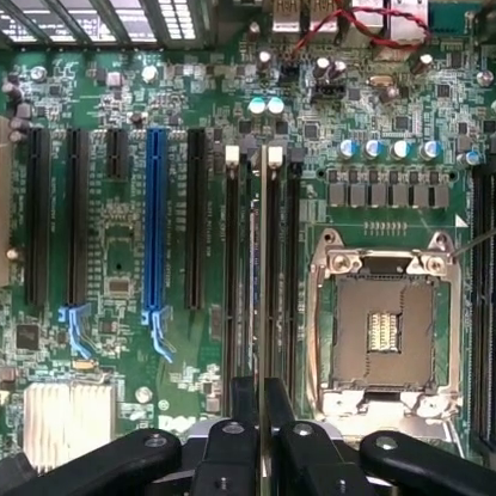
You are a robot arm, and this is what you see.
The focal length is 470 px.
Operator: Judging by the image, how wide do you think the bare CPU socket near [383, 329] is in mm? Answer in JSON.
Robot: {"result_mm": 49}
